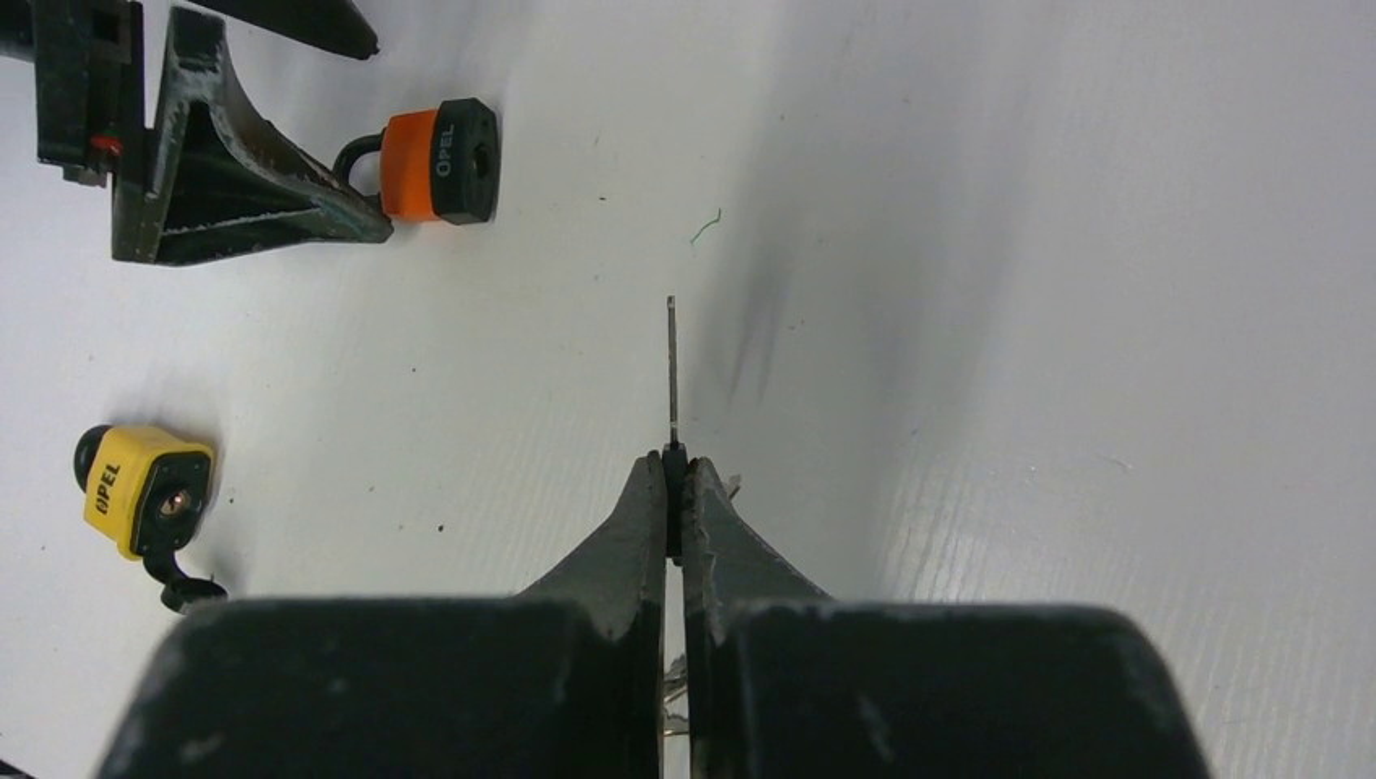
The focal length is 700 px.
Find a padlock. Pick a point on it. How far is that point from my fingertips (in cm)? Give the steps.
Where the fingertips would meet: pixel (677, 471), depth ≈ 15.0 cm
Padlock: pixel (437, 145), depth ≈ 26.5 cm
Ahead = object depth - fingertip depth = 26.5 - 15.0 = 11.5 cm
Right of the fingertips ≈ -9.2 cm
Down from the fingertips ≈ -11.0 cm
Straight-line distance = √(ahead² + right² + down²) = √(11.5² + (-9.2)² + (-11.0)²) = 18.4 cm
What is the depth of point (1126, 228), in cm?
23.1
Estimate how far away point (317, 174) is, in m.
0.226
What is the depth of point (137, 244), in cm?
21.0
